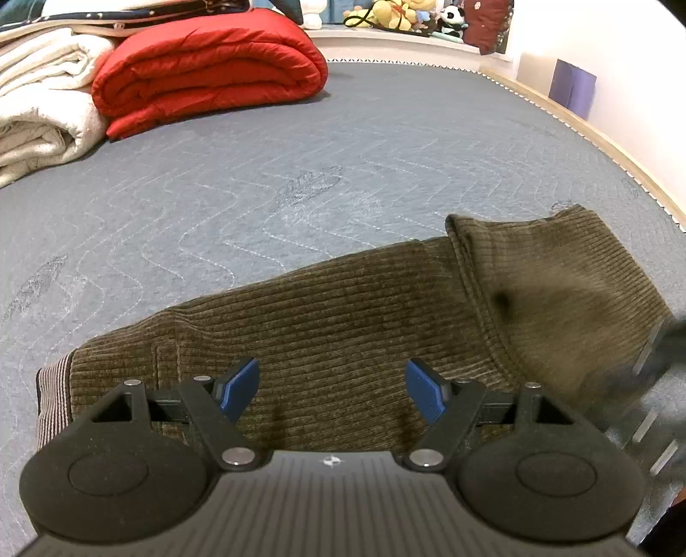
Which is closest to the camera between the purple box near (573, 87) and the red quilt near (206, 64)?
The red quilt
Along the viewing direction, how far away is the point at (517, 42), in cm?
96.3 centimeters
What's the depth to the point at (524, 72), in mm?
1067 millimeters
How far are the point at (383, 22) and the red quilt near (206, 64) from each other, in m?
0.986 meters
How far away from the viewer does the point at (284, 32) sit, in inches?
20.8 inches
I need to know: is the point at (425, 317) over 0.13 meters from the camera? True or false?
True
